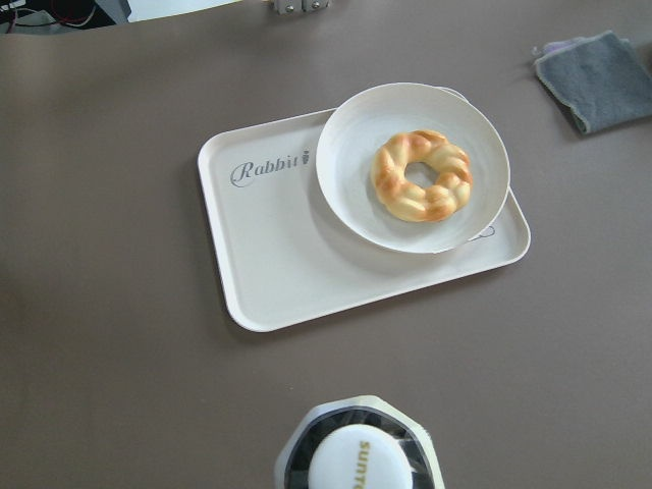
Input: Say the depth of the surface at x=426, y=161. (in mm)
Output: ~501 millimetres
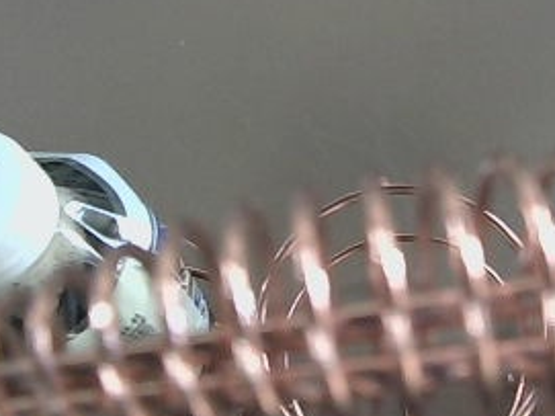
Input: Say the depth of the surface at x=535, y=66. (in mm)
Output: ~424 millimetres
